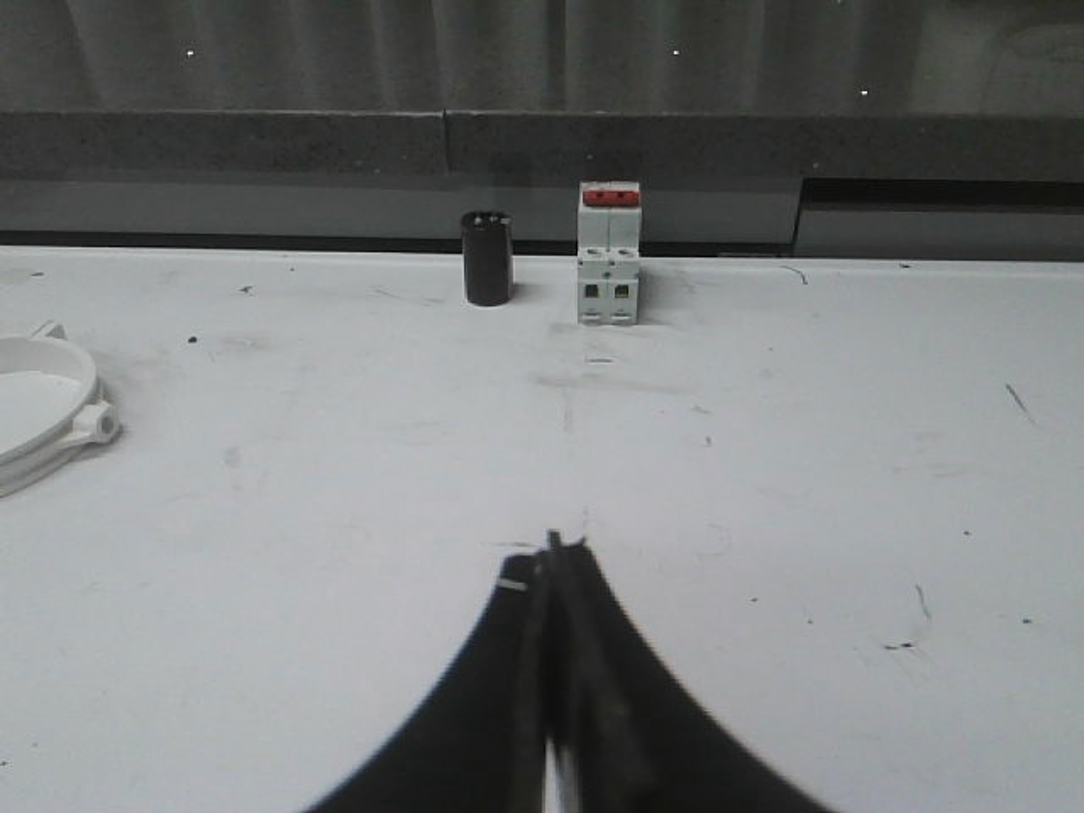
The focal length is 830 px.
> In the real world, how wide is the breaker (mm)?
33
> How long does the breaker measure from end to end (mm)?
80
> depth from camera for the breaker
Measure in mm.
474
